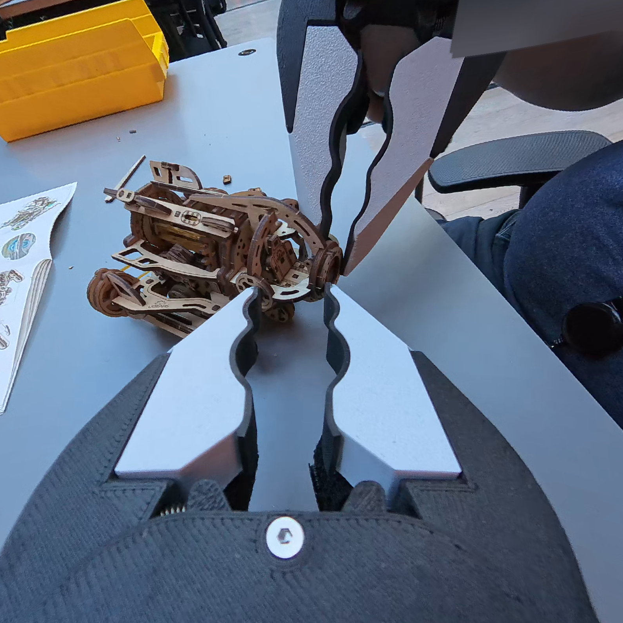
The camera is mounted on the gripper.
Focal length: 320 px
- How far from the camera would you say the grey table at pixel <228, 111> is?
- 0.45 meters
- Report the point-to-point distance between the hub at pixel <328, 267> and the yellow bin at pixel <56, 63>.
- 0.57 meters
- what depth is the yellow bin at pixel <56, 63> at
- 0.44 meters
